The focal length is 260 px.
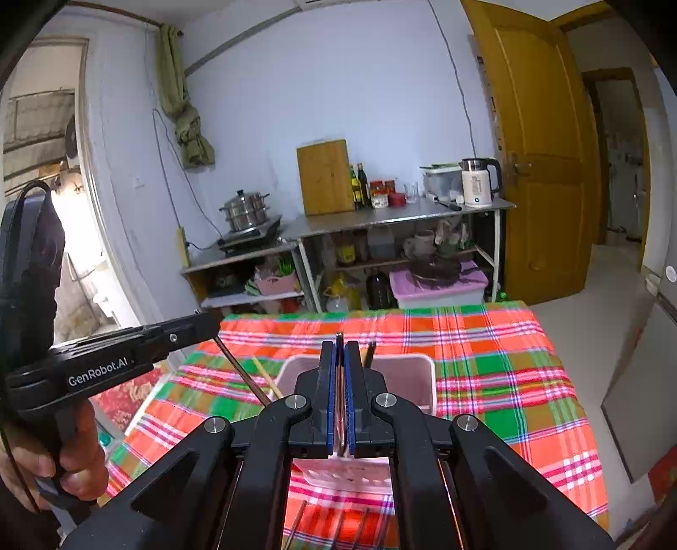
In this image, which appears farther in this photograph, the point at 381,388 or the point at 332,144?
the point at 332,144

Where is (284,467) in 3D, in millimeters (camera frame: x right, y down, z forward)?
(-14, 47, 54)

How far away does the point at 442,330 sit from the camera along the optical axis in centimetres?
46.8

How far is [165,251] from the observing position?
1.218 meters

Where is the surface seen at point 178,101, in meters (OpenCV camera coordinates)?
(-0.977, -1.129, 1.084)

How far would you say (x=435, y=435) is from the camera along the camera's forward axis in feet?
0.209

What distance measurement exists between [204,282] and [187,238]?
11.75 inches

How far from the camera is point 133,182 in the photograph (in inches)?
38.36

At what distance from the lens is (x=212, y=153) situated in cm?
147.0

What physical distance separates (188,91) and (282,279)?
4.695 ft

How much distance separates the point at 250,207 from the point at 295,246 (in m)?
0.383

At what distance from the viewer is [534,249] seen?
4.047ft

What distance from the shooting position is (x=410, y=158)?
55.98 inches

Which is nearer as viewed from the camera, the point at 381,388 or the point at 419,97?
the point at 381,388

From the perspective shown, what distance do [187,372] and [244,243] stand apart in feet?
3.070

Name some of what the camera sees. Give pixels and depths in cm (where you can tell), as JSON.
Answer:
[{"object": "pink utensil holder", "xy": [418, 380], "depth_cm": 23.6}, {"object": "counter", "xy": [401, 216], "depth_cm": 119.5}, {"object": "yellow door", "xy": [545, 148]}, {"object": "table", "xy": [486, 360], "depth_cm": 35.2}]

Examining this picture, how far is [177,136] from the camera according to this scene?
126.5 centimetres

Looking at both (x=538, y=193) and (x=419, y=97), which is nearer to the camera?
(x=538, y=193)
